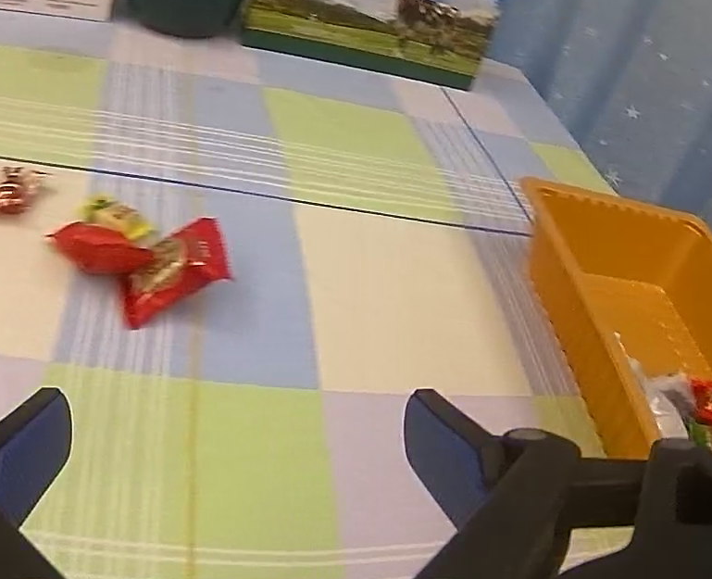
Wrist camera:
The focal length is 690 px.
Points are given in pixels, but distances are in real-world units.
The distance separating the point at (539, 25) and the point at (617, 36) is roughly 12.1 centimetres.
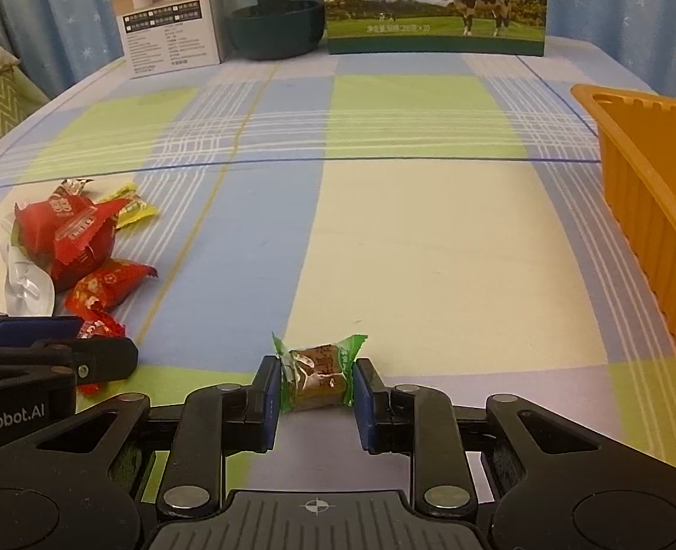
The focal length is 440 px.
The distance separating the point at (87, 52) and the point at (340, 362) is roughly 128.6 centimetres.
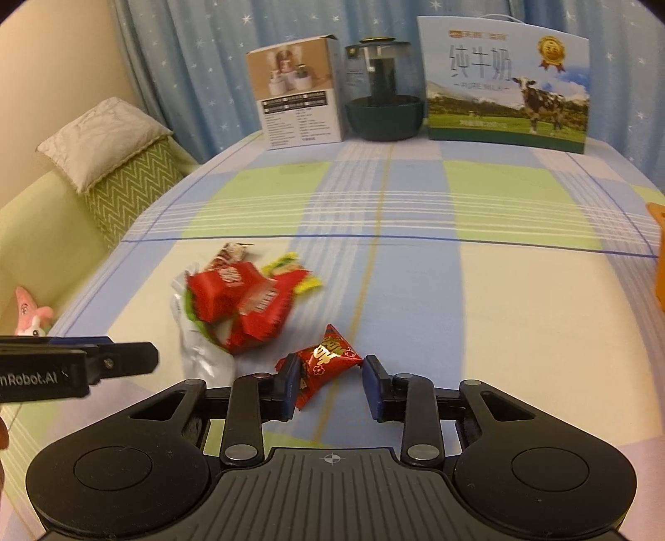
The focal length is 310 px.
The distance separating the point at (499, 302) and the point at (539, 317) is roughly 3.1 centimetres.
